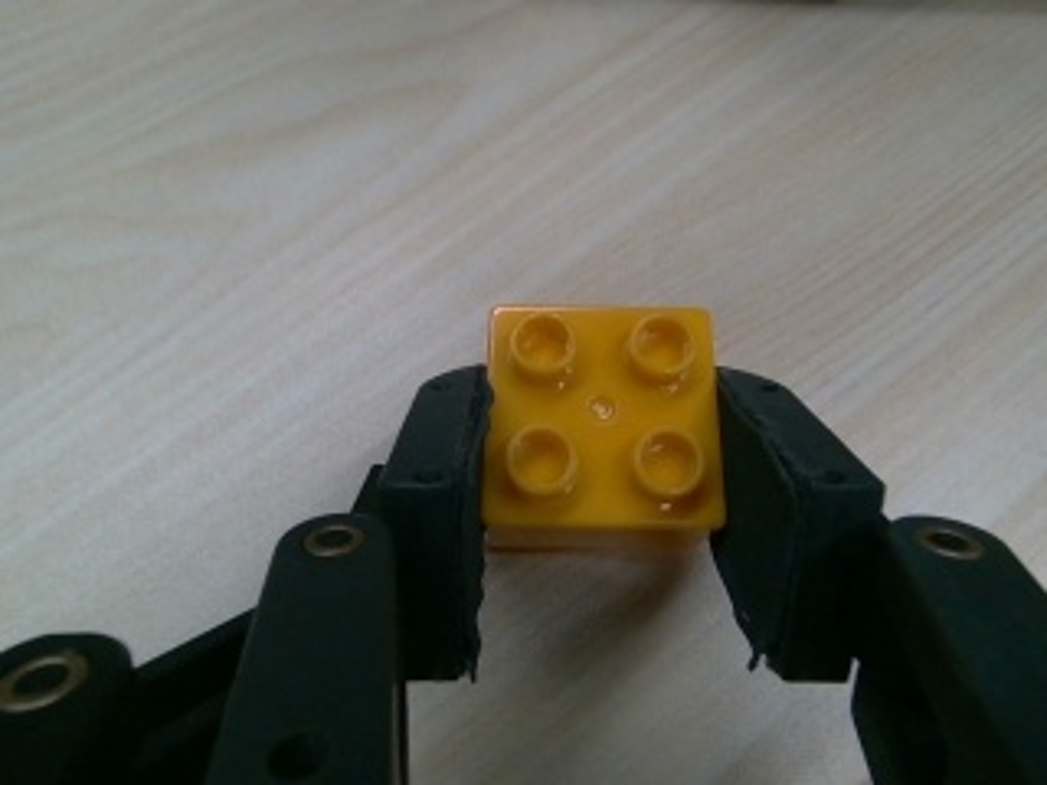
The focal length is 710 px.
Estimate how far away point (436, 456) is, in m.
0.08
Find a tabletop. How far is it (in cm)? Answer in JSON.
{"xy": [171, 210], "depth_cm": 14.0}
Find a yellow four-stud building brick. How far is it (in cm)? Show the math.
Pixel: (600, 423)
Edges: (603, 309), (603, 541)
Size in the image = 541 - 309 = 232 px
Real size: about 3.0 cm
Depth = focal length * real size / size in the image = 710 * 3.0 / 232 = 9.2 cm
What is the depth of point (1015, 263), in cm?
13.9
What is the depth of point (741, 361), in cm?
12.9
